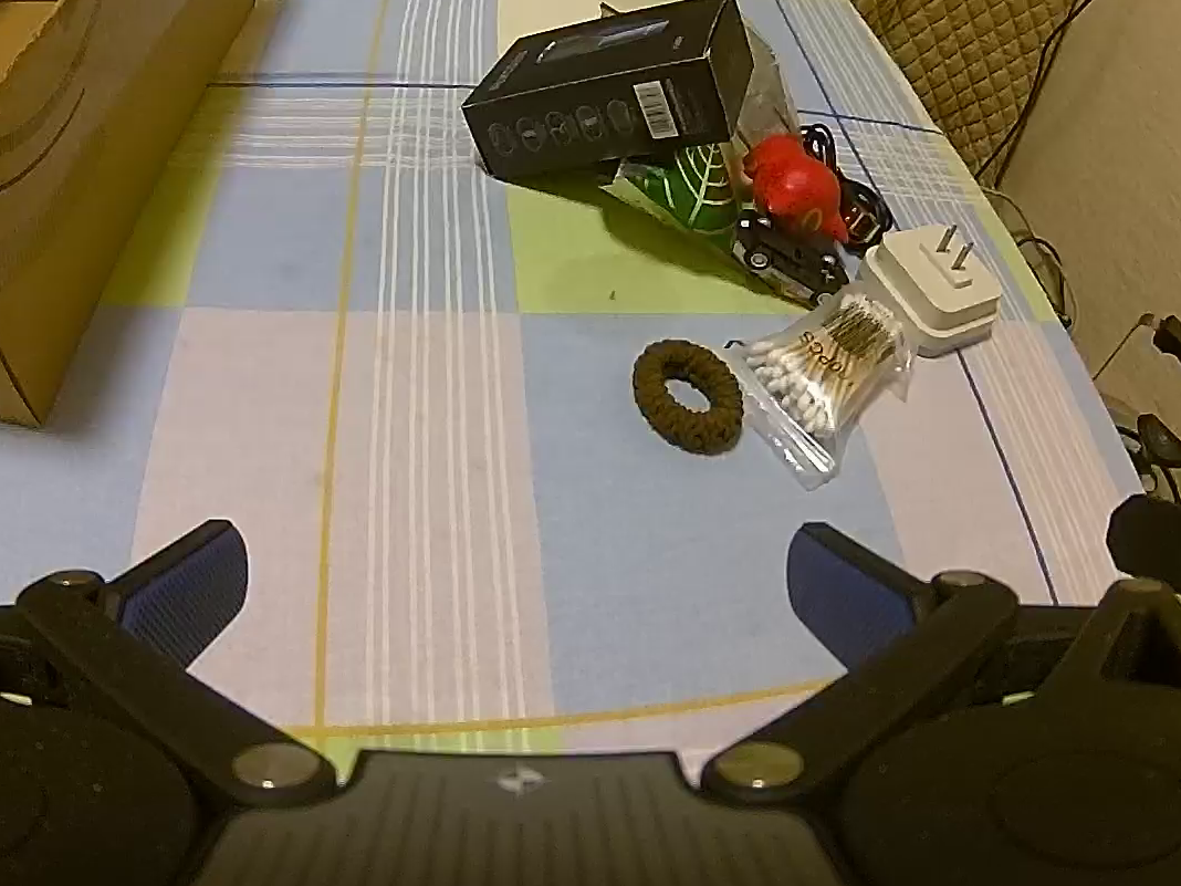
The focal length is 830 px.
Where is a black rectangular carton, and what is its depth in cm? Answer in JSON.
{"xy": [616, 102], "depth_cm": 35.6}
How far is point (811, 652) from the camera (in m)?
0.270
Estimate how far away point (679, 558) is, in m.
0.290
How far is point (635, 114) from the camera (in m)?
0.358
